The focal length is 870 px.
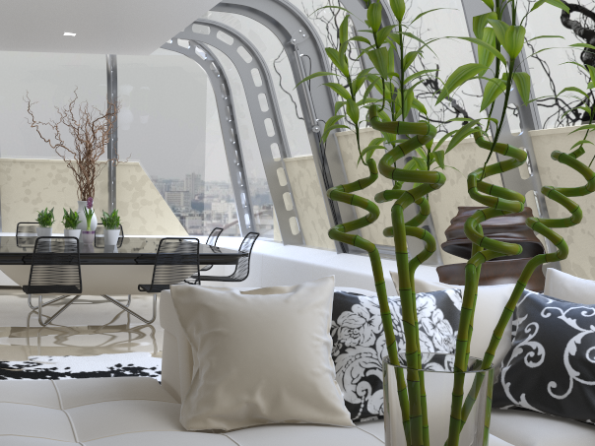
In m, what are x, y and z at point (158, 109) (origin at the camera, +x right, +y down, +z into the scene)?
(-1.85, -1.50, 11.48)

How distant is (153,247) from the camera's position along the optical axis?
837 cm

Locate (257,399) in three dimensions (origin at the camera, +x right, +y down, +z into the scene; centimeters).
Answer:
(-13, 58, 288)

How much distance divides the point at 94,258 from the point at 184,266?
2.62 feet

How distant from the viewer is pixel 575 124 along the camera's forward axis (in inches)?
216

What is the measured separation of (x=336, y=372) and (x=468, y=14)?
11.0 ft

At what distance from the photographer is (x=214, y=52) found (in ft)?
36.0

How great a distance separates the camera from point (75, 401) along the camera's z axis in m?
3.25

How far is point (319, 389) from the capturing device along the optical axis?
9.58ft

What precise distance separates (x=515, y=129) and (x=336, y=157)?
9.20ft

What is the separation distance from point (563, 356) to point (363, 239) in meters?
1.74

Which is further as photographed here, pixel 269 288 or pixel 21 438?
pixel 269 288

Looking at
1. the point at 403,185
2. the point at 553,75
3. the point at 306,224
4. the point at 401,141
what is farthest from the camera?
the point at 306,224

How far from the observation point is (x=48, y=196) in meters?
11.6

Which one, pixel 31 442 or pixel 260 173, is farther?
pixel 260 173

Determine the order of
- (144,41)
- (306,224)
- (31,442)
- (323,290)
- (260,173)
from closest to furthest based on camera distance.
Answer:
(31,442) < (323,290) < (144,41) < (306,224) < (260,173)

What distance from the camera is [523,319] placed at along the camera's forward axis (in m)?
3.34

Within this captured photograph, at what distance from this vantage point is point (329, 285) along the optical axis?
3.19 metres

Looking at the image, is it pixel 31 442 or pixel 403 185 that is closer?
pixel 31 442

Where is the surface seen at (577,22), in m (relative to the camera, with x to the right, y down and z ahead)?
(1.65, -1.18, 5.22)

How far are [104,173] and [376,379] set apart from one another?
9.09 m

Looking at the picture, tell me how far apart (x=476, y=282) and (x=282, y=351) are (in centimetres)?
135

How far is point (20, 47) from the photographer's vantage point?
380 inches
